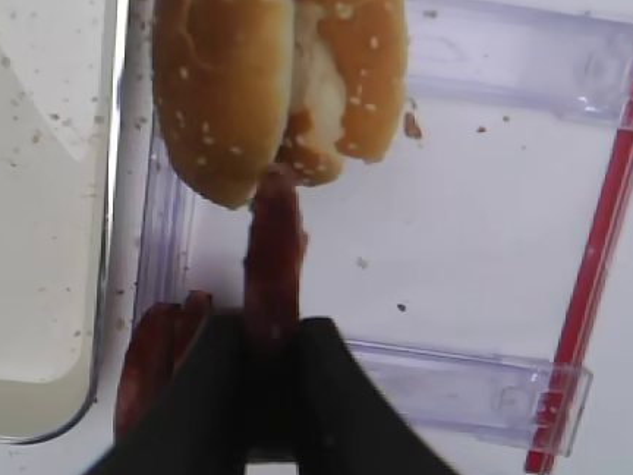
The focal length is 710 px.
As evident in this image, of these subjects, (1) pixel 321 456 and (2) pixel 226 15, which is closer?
(1) pixel 321 456

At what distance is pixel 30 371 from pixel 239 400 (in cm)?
20.7

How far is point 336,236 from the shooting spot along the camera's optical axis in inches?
10.84

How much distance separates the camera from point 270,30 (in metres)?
0.15

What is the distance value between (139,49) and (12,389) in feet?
0.47

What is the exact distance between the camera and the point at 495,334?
296 millimetres

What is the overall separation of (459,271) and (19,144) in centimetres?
17.2

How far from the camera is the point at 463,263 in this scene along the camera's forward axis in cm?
28.4

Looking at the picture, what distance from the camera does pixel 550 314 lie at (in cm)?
29.4

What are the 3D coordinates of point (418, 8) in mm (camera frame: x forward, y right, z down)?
(246, 36, -80)

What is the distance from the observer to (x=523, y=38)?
9.98 inches

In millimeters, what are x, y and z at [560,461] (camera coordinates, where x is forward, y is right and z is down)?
(319, 102, 93)

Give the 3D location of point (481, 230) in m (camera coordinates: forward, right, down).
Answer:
(0.279, 0.063, -0.003)

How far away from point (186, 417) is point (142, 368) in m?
0.14

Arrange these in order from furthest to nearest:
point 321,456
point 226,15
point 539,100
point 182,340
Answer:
point 539,100 → point 182,340 → point 226,15 → point 321,456

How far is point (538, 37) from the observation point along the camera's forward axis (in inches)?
9.99

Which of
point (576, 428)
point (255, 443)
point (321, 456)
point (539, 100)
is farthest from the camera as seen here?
point (576, 428)

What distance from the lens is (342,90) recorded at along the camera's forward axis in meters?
0.17

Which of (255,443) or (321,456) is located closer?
(321,456)

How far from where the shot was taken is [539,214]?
27.9cm

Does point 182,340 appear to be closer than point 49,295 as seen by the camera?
Yes

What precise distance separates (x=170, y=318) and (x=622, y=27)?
18.7cm

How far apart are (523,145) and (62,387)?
200 millimetres
